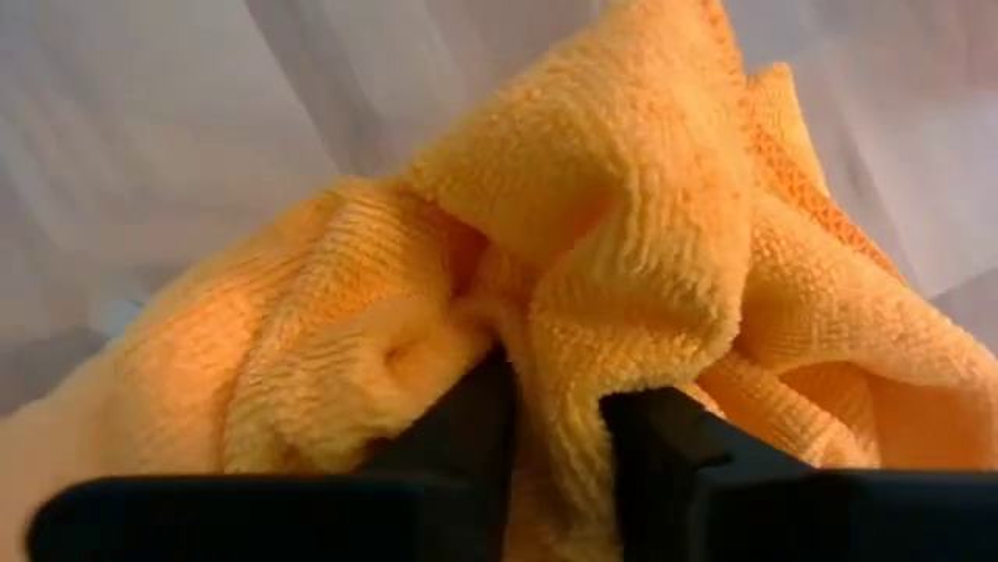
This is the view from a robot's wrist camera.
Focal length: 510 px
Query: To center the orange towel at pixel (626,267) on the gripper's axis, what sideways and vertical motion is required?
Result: Right 7 mm / up 32 mm.
